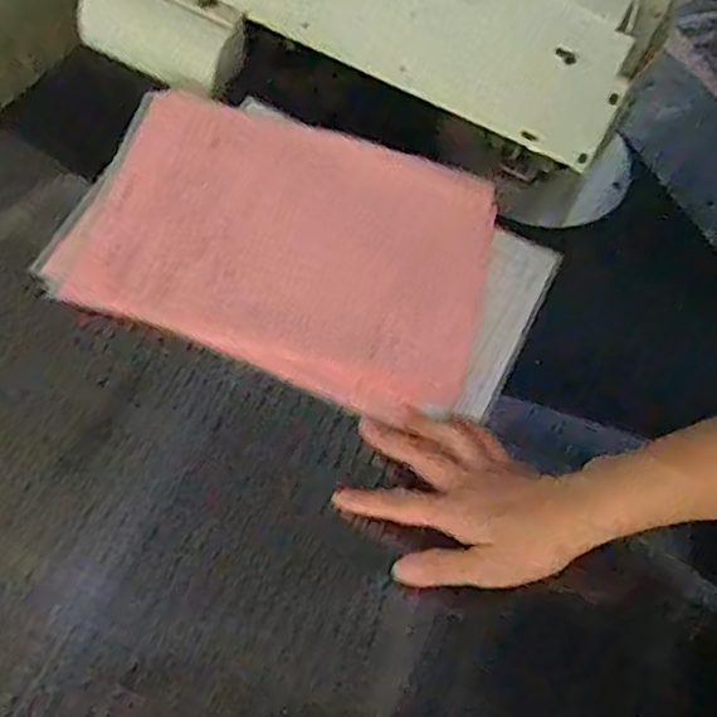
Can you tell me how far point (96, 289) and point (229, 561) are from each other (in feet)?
0.71

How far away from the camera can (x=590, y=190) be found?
2.155 feet

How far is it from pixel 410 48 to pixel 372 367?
25.8 cm

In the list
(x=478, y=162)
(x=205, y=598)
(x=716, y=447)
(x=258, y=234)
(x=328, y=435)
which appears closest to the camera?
(x=716, y=447)

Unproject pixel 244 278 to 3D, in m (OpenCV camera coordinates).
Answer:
(-0.086, -0.060, 0.554)

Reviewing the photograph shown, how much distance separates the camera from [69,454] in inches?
18.85

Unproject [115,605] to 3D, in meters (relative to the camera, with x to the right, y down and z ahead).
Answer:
(-0.143, 0.146, 0.435)

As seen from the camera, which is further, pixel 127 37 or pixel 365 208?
pixel 127 37

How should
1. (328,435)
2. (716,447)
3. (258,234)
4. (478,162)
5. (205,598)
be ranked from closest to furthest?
(716,447) < (205,598) < (328,435) < (258,234) < (478,162)

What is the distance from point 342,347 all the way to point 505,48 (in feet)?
0.82

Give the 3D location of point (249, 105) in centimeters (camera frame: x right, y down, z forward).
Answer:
(-9.6, -22.3, 64.9)

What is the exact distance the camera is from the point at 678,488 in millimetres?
398

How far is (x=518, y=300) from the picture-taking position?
0.58 meters

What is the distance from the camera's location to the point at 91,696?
411mm

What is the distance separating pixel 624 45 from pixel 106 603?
0.48 m

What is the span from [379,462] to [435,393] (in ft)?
0.24

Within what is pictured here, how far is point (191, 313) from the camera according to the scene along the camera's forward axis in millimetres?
532

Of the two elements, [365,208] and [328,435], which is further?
[365,208]

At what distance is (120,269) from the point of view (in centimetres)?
54.2

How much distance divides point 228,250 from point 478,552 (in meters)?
0.29

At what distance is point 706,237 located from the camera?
0.65m

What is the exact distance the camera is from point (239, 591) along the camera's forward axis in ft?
1.49

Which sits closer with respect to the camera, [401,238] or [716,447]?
[716,447]
